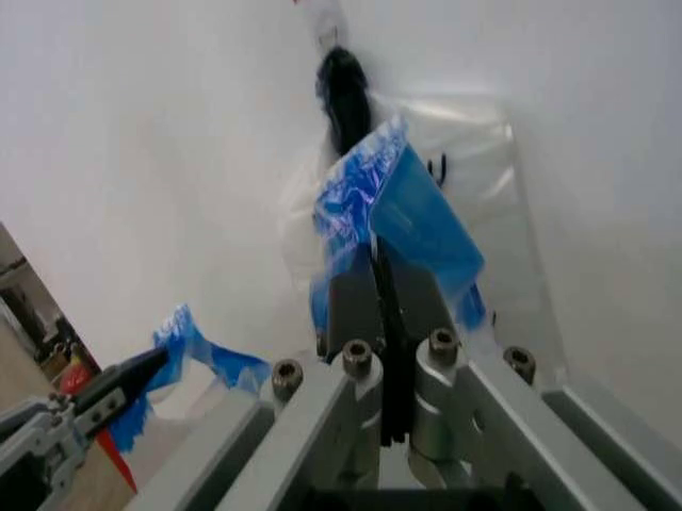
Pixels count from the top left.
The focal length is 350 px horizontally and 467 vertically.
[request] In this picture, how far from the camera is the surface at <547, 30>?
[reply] 12.9 in
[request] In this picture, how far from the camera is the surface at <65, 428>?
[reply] 8.6 in
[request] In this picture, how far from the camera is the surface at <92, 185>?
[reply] 23.5 in
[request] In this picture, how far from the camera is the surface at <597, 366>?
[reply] 17.0 in
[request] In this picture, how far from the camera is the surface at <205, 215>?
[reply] 21.4 in
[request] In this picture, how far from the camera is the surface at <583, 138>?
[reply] 13.8 in
